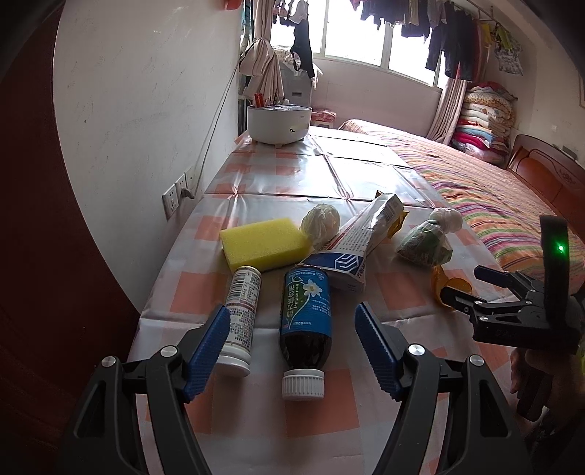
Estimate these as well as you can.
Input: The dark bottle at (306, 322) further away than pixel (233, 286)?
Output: no
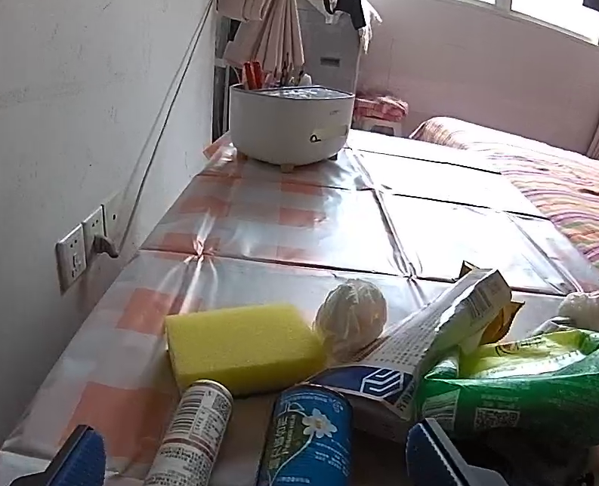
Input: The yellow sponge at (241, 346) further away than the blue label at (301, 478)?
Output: yes
